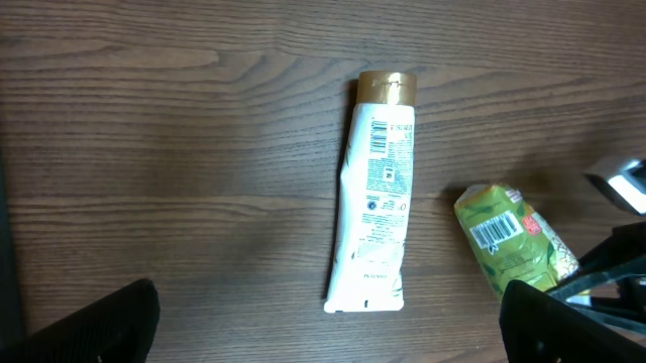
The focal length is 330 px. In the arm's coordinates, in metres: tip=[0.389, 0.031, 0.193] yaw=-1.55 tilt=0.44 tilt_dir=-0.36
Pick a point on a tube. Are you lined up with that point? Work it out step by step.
Tube: pixel (364, 290)
Where the gripper would land: (284, 208)
Error right in the picture ≈ 0.070 m
Error up in the picture ≈ -0.070 m
Picture right, in the arm's axes = (cos(yaw), sin(yaw)) = (cos(-1.55), sin(-1.55)) = (0.021, -1.000)
Picture up, in the arm's axes = (-sin(yaw), cos(yaw)) = (1.000, 0.021)
Move = error right · picture right + error up · picture up = 0.070 · (0.021, -1.000) + (-0.070) · (1.000, 0.021) = (-0.069, -0.071) m
Target = tip + move = (0.389, 0.031) + (-0.069, -0.071) = (0.320, -0.040) m
Distance to move = √((-0.069)² + (-0.071)²) = 0.099 m
Lined up (within 0.02 m)? 0.099 ≥ 0.02, so no
